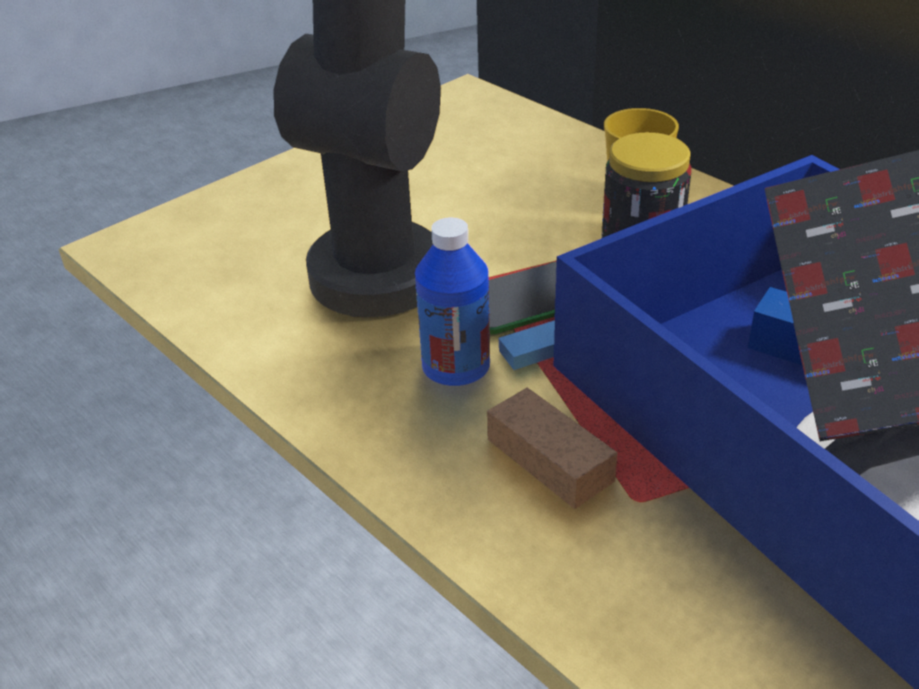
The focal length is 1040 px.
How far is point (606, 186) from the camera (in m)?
1.042
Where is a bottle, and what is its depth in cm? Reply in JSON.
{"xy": [453, 307], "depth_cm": 87.9}
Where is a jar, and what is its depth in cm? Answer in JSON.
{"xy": [644, 179], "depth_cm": 100.2}
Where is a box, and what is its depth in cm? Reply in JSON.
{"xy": [552, 447], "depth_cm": 82.0}
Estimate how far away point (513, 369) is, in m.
0.945
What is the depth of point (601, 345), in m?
0.863
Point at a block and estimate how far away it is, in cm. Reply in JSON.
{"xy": [529, 345], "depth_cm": 94.8}
